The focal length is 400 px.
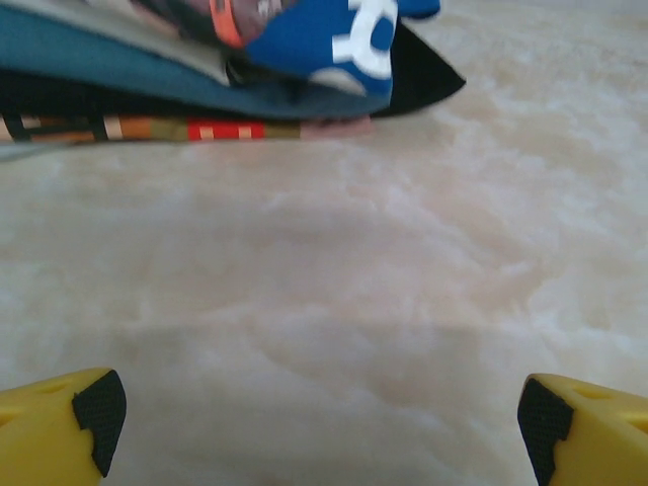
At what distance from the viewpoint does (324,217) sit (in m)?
0.20

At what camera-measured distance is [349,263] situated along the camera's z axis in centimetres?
17.8

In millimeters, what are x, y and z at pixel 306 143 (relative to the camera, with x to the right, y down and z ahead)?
(-6, -60, 232)

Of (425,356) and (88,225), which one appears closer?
(425,356)

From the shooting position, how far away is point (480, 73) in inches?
11.76

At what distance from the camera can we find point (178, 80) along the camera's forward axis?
176mm

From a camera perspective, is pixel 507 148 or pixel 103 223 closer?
pixel 103 223

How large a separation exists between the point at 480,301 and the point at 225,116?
15.7 cm

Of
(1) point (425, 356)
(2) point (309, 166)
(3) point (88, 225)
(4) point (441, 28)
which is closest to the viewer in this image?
(1) point (425, 356)

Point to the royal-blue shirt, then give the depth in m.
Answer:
(324, 41), 0.138 m

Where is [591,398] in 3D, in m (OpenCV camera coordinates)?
(0.054, 0.030, 0.077)

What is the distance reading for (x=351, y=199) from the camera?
0.20 m

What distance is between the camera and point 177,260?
17.4 centimetres

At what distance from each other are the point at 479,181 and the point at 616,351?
10.4cm

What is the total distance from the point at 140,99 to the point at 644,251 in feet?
0.84

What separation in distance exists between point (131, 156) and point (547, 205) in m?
0.23

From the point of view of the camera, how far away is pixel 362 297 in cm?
16.8

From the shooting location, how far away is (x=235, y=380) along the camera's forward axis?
0.14m
